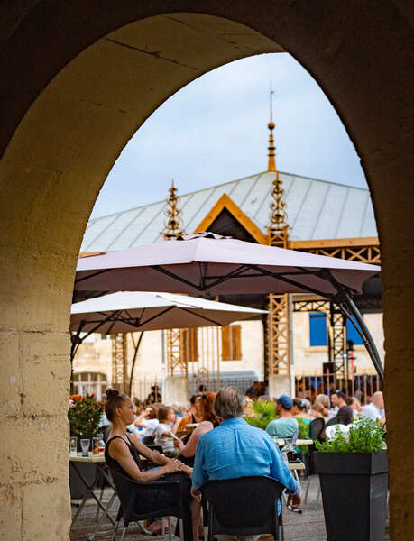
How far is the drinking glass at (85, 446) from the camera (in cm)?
710.5
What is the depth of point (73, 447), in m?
7.52
